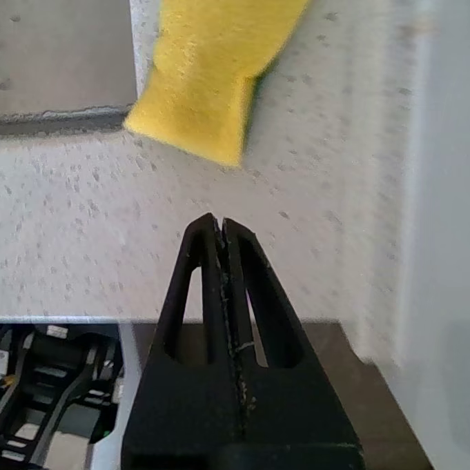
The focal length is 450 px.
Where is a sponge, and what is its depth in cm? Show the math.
Pixel: (210, 69)
Endpoints: (155, 41), (260, 80)
Size in the image = sqrt((260 - 155)^2 + (80 - 41)^2) = 112 px
Physical size ≈ 5.3 cm
Distance = focal length * physical size / size in the image = 450 * 5.3 / 112 = 21.3 cm
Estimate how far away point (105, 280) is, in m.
0.25
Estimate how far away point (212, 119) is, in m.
0.21
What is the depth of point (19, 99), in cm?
43.4
